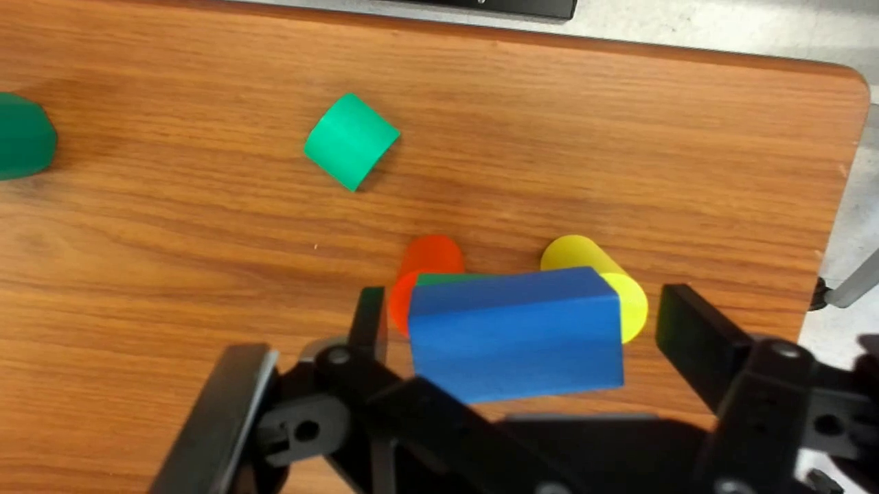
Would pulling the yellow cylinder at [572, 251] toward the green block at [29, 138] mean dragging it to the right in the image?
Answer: no
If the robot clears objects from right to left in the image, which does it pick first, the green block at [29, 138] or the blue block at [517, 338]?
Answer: the blue block
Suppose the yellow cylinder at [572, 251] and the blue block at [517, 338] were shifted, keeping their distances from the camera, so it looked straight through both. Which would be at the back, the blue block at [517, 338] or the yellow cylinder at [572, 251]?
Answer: the yellow cylinder
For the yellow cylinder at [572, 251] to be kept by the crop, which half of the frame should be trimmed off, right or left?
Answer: left
